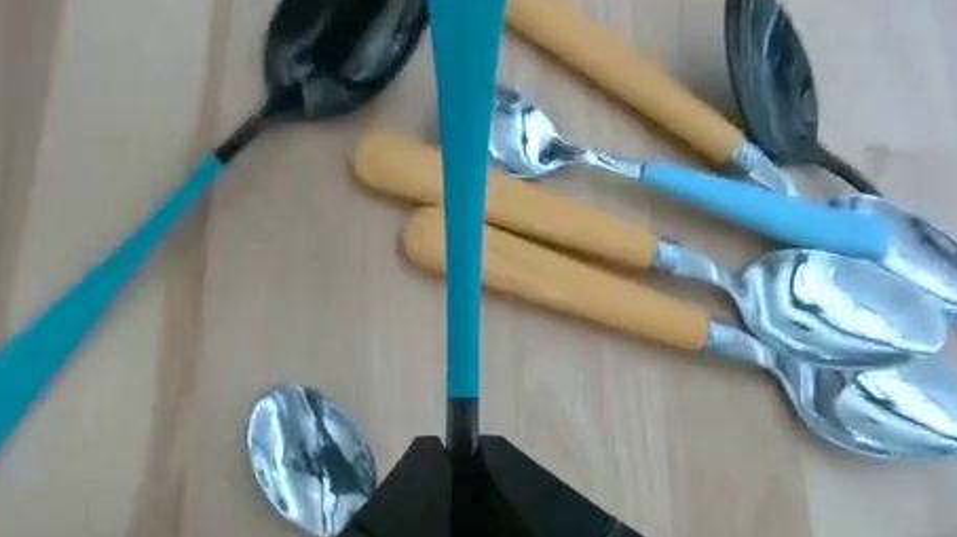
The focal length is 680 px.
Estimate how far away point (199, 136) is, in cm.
19.6
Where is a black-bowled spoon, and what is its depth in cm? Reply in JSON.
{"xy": [351, 15], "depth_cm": 19.4}
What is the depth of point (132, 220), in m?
0.19
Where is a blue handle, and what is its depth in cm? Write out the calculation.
Pixel: (797, 223)
Endpoints: (644, 180), (887, 245)
Span in the image = √((887 − 644)² + (245 − 180)²) = 252 px
True span ≈ 8.4 cm
Depth = focal length × true span / span in the image = 680 × 8.4 / 252 = 22.7 cm
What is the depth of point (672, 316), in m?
0.20
